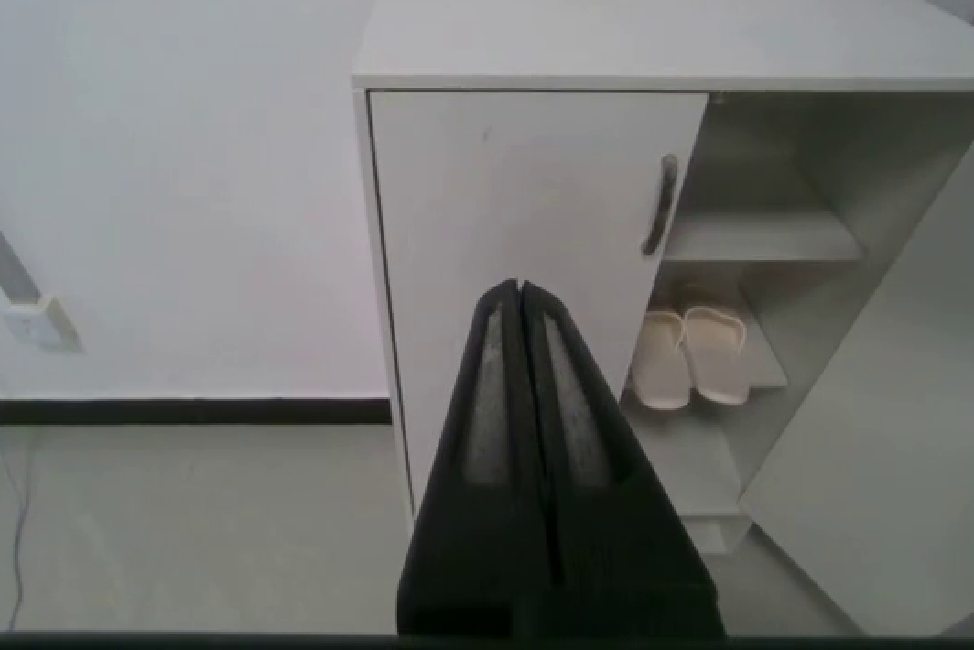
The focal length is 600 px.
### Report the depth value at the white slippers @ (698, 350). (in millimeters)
I'd say 736 millimeters.

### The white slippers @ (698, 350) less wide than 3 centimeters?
No.

